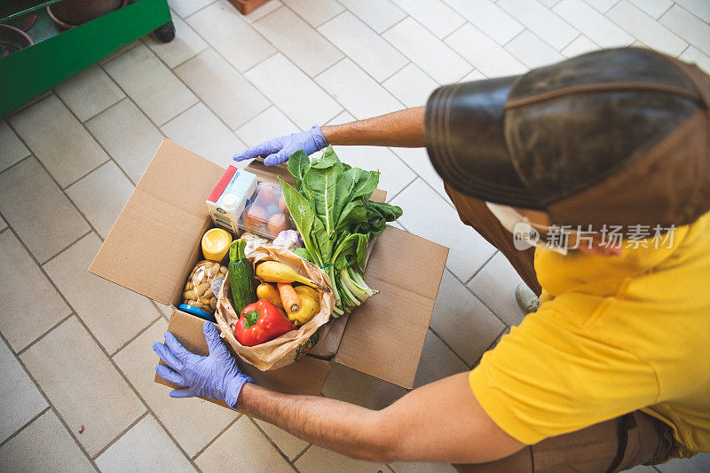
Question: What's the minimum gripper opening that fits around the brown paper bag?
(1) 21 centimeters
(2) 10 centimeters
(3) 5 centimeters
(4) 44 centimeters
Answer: (1) 21 centimeters

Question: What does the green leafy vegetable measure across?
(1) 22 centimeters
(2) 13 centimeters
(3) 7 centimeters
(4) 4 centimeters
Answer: (1) 22 centimeters

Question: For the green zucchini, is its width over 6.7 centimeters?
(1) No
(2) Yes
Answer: (1) No

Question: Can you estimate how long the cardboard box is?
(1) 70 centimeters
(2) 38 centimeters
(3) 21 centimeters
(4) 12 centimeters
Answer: (1) 70 centimeters

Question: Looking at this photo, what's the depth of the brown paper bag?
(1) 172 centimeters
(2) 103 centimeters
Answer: (2) 103 centimeters

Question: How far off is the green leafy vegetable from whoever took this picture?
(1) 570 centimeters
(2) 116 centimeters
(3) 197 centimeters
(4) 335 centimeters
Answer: (2) 116 centimeters

